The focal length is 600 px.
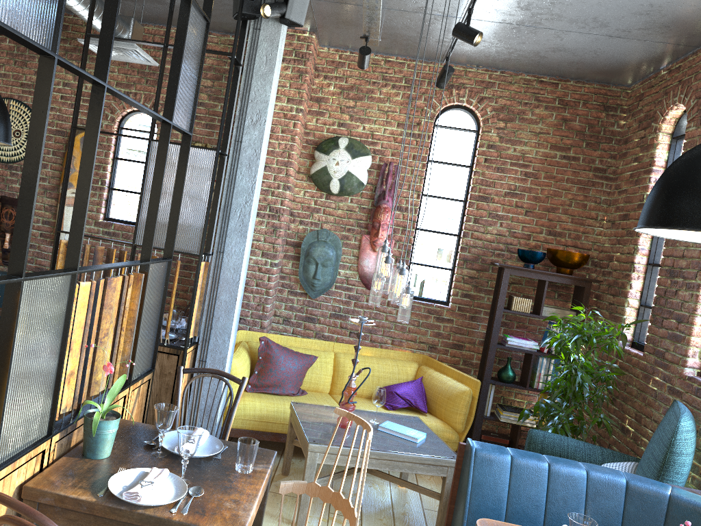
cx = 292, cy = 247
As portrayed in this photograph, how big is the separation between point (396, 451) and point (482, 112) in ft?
10.2

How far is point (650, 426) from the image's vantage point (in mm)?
3835

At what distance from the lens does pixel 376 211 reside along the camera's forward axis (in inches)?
207

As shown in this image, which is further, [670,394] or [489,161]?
[489,161]

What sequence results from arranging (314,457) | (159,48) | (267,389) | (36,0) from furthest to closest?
1. (159,48)
2. (267,389)
3. (314,457)
4. (36,0)

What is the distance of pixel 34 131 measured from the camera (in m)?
1.77

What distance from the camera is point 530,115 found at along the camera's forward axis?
5208 millimetres

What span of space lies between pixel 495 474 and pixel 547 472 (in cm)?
24

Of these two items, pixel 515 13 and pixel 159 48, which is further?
pixel 159 48

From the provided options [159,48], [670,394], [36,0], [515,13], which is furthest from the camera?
[159,48]

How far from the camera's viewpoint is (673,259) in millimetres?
3900

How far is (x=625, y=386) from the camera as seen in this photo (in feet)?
14.0

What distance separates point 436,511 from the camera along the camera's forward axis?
3979 mm

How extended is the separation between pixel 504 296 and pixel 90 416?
3.64 meters

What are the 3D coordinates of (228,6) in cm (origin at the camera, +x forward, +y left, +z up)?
(477, 51, 190)

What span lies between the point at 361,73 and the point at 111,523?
4.35 meters

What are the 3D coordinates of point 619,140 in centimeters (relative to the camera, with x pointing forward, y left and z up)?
(512, -277, 90)

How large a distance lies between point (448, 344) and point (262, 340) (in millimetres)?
1730

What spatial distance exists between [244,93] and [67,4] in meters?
1.39

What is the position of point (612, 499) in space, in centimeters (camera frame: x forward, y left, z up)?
(272, -144, -114)

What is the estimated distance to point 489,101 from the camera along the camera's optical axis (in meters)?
5.23

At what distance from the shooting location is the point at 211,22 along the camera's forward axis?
5.24 metres

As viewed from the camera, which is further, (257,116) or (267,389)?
(267,389)
